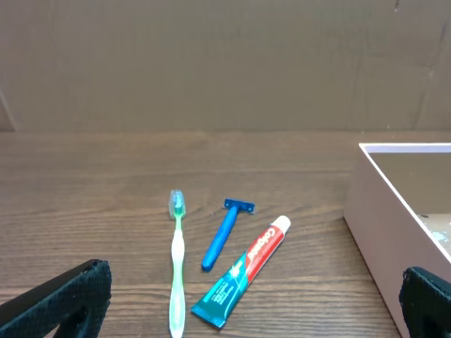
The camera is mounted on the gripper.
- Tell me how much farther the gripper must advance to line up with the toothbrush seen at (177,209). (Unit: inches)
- approx. 9.5 inches
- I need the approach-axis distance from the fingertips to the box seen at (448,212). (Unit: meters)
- approx. 0.259 meters
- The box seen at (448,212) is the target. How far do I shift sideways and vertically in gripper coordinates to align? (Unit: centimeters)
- 25.3 centimeters to the right; 15.0 centimeters down
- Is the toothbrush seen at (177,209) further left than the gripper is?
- yes
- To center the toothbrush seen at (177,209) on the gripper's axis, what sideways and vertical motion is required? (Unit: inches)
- 3.7 inches to the left; 5.3 inches down
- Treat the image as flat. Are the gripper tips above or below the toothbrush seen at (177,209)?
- below
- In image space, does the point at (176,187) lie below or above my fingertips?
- above
